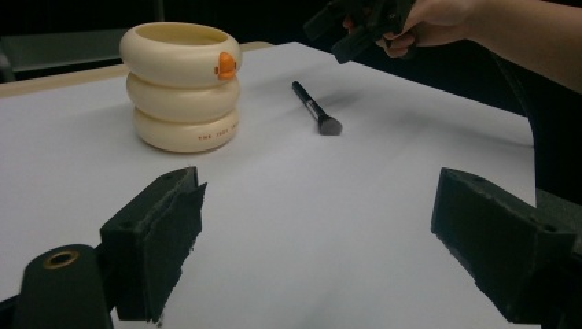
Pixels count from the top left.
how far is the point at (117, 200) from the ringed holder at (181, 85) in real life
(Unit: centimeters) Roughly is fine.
Around 10 cm, point to point.
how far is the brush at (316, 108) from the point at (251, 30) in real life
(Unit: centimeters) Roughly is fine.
Around 122 cm, point to point.
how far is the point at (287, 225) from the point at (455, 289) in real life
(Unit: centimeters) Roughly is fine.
Around 13 cm, point to point.
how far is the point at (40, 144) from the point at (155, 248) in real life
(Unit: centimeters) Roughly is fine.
Around 28 cm, point to point.
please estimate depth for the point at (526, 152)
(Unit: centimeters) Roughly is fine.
That's 40 cm.
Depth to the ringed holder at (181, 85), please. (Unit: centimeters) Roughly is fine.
Roughly 24 cm.
